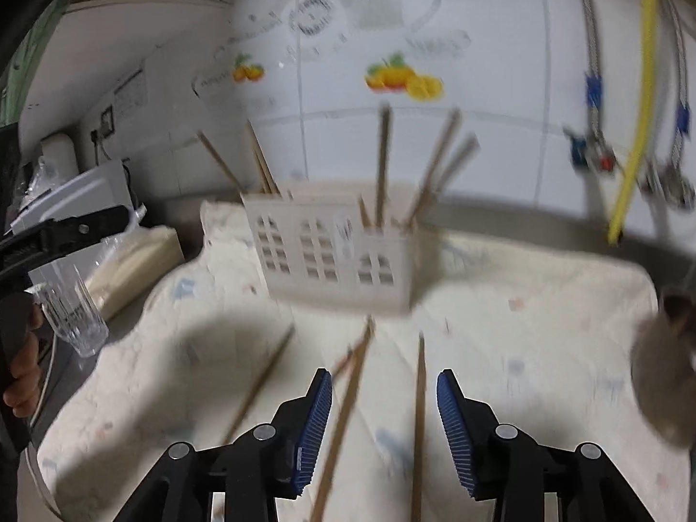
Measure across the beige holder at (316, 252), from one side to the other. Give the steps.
Real size ≈ 14.6 cm
Edge pixels: (327, 305), (328, 182)
Size in the image = √((328 − 327)² + (305 − 182)²) = 123 px
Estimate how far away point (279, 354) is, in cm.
30.1
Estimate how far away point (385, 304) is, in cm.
33.4
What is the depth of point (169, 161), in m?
0.457
